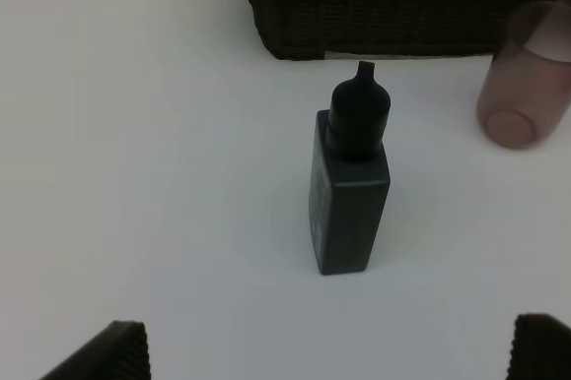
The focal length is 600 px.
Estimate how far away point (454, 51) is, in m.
0.549
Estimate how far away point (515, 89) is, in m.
0.447
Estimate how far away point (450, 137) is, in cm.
50.0
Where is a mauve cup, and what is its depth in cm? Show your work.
Position in the image: (536, 74)
Edge pixels: (504, 147), (569, 5)
Span in the image = √((569 - 504)² + (147 - 5)²) = 156 px
Real span ≈ 11.6 cm
Depth = focal length × real span / span in the image = 600 × 11.6 / 156 = 44.6 cm
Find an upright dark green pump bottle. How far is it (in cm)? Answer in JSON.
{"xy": [349, 183], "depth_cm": 32.9}
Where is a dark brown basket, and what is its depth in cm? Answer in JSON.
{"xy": [406, 11], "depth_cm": 49.7}
